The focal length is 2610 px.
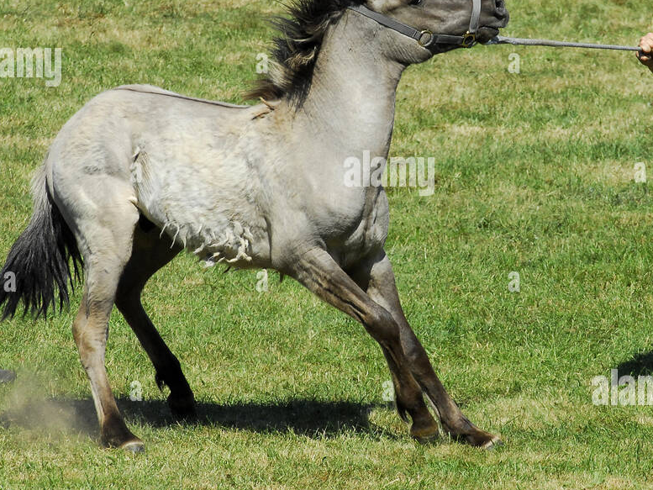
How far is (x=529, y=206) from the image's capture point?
65.6ft

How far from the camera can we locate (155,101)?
499 inches

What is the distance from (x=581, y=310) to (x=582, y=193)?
4.04 metres

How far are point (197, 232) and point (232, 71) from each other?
40.4 feet

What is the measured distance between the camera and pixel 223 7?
2704cm

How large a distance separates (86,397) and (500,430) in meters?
2.47

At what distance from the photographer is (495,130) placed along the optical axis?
22679mm

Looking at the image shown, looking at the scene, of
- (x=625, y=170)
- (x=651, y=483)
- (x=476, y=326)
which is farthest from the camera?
(x=625, y=170)

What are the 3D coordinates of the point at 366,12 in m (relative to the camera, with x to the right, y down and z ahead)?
(0.18, -1.06, 11.85)

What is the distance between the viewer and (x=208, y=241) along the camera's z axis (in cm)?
1213

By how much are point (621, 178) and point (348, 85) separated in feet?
30.5

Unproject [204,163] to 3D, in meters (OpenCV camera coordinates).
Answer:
(-0.57, -0.38, 12.11)

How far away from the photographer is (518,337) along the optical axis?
1565 cm

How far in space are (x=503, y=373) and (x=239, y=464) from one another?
3184 mm

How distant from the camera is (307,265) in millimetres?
11789

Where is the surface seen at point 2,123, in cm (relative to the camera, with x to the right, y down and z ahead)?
(-279, -105, 2250)

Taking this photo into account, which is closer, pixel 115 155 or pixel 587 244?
pixel 115 155

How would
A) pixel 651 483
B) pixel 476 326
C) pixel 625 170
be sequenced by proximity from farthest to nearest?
pixel 625 170 → pixel 476 326 → pixel 651 483

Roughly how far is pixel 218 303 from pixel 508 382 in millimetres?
3119

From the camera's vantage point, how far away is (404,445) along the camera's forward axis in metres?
12.1

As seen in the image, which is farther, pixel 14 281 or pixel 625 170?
pixel 625 170

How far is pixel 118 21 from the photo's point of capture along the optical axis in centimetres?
2619
